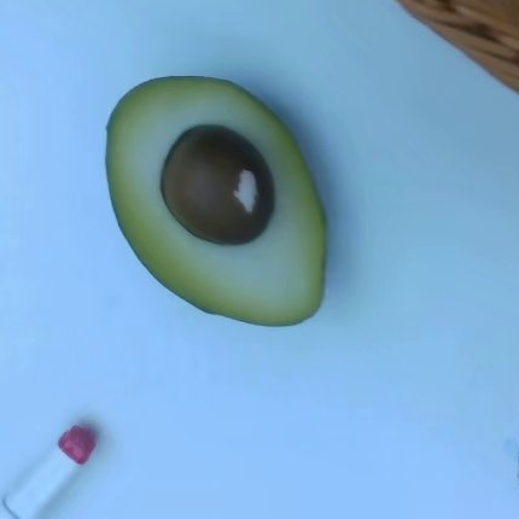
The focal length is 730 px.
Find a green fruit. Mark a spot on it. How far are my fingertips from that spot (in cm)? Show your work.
Where the fingertips would meet: pixel (241, 413), depth ≈ 12.0 cm
Green fruit: pixel (219, 208), depth ≈ 24.0 cm
Forward = object depth − fingertip depth = 24.0 − 12.0 = 12.0 cm
Right of the fingertips ≈ -0.5 cm
Down from the fingertips ≈ -3.7 cm
Total distance = √(forward² + right² + down²) = √(12.0² + (-0.5)² + (-3.7)²) = 12.6 cm
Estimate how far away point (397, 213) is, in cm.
28.0
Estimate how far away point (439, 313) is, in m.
0.28
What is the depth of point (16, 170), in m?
0.29
